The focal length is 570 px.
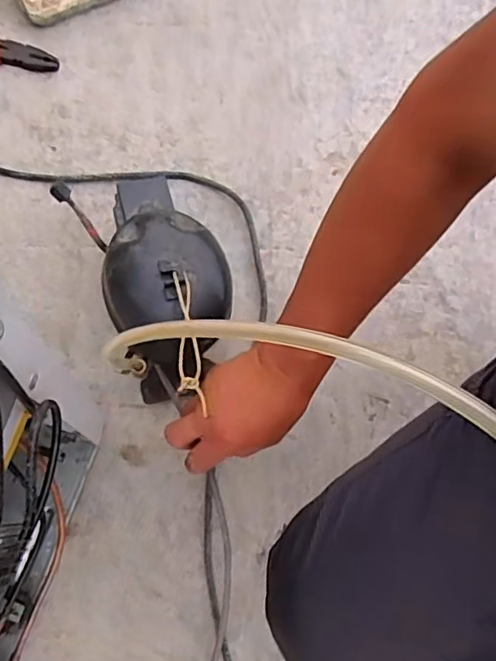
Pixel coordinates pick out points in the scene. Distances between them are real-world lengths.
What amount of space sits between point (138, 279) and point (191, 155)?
29.5 centimetres

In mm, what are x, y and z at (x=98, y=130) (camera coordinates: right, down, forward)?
(-197, -262, 768)

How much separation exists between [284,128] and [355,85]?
0.126m

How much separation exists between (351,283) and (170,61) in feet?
1.768

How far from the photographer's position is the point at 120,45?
2.671 ft

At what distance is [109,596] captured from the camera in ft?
1.933

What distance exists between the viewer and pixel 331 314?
1.481ft

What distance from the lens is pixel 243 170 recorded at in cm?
76.6

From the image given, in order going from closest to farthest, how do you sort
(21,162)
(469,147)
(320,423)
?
(469,147) < (320,423) < (21,162)

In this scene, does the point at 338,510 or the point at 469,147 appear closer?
the point at 469,147

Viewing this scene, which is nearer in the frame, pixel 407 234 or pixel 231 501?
pixel 407 234

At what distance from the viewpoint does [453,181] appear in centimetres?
37.3

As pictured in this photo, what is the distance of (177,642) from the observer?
58.2 centimetres

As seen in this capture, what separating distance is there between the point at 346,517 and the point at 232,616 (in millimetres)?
273

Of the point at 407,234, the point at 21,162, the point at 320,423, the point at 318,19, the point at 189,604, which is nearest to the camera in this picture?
the point at 407,234

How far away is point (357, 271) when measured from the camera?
0.420 meters

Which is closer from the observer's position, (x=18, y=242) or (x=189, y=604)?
(x=189, y=604)

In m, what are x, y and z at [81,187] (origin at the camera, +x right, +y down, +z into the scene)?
(-0.212, -0.179, 0.732)

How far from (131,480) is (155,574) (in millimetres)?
105

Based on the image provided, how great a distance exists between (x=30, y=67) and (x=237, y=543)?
2.188 feet

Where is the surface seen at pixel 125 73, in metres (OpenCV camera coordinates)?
(-0.169, -0.349, 0.806)

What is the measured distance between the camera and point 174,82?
0.800m

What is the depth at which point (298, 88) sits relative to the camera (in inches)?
32.13
